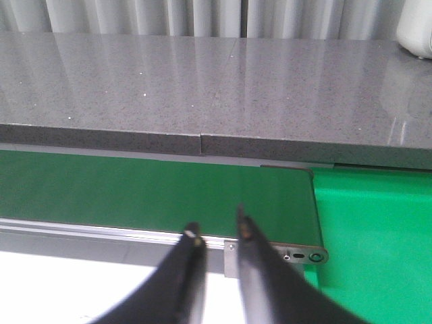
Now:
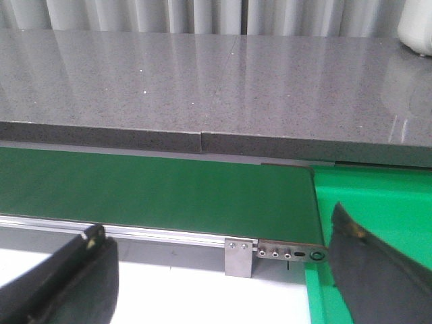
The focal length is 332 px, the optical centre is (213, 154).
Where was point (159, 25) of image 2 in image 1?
[159, 28]
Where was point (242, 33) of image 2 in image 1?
[242, 36]
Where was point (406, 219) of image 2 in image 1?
[405, 221]
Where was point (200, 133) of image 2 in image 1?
[199, 136]
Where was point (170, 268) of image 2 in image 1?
hidden
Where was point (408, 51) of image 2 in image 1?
[407, 54]
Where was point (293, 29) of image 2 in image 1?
[293, 32]
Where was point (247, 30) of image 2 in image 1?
[246, 32]
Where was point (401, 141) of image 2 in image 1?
[400, 143]
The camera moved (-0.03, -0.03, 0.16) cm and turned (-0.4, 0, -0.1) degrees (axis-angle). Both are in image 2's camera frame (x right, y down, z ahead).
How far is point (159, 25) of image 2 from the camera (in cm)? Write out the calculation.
In image 1: (159, 28)
Lens distortion: small
With the camera's turn undone = (159, 28) rotated by (0.4, 0, 0.1) degrees = (159, 25)
Parallax in x = 159 - 159 = 0 px, too small to triangulate
Depth by eye ≈ 112.2 cm
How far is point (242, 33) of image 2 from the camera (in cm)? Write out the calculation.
In image 1: (242, 36)
Lens distortion: small
With the camera's turn undone = (242, 36) rotated by (0.4, 0, 0.1) degrees = (242, 33)
Parallax in x = 242 - 242 = 0 px, too small to triangulate
Depth by eye ≈ 109.2 cm
